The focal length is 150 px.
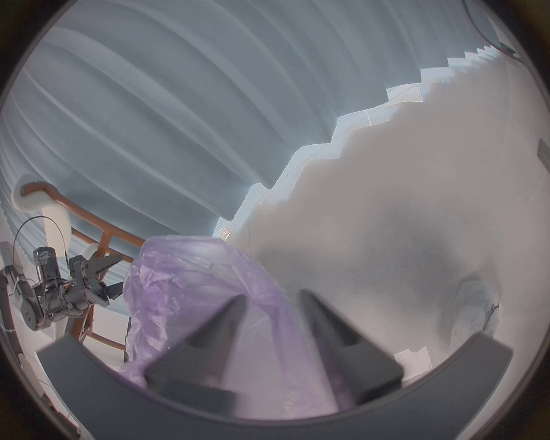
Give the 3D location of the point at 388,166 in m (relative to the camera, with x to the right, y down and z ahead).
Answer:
(0.232, -0.111, 0.245)

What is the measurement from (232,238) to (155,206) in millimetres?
314

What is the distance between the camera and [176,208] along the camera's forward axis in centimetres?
49.7

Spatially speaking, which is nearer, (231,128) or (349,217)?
(349,217)

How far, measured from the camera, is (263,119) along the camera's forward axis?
377 mm

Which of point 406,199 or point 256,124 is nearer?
point 406,199

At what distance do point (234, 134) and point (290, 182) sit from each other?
214mm

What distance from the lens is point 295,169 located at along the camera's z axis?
0.468m

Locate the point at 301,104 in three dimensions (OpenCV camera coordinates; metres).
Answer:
(0.067, -0.288, 0.307)

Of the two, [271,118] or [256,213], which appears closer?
[271,118]

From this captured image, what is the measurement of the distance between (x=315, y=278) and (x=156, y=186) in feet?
1.887

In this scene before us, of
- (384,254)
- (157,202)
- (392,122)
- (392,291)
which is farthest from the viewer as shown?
(157,202)

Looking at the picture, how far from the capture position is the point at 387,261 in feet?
0.621

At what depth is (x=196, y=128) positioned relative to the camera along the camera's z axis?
13.16 inches

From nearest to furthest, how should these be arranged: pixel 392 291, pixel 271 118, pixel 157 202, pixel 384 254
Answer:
pixel 392 291 → pixel 384 254 → pixel 271 118 → pixel 157 202

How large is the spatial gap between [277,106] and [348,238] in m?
0.375

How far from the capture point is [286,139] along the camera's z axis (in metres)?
0.434

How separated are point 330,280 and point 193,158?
48.5 cm

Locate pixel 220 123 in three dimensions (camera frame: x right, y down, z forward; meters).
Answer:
(-0.131, -0.237, 0.309)

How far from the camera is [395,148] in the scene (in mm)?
245

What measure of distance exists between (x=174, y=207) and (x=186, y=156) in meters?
0.207

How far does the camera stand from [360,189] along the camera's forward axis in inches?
10.79

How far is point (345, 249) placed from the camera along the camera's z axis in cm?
24.7
